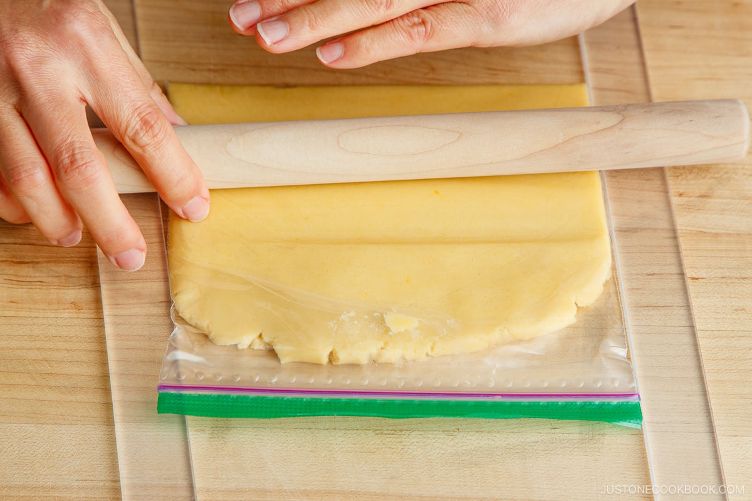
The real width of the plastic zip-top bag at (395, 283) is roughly 17.3cm.
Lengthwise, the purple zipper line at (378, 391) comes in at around 17.9cm.
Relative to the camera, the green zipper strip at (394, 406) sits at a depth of 33.5cm.
